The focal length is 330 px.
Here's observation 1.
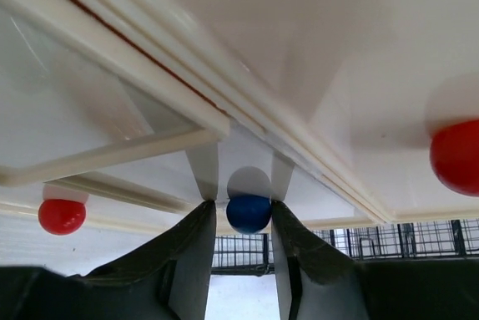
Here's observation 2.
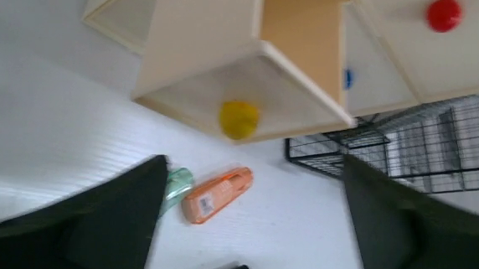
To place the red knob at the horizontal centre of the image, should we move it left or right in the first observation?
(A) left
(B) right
(A)
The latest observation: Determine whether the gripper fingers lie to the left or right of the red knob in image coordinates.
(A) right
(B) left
(B)
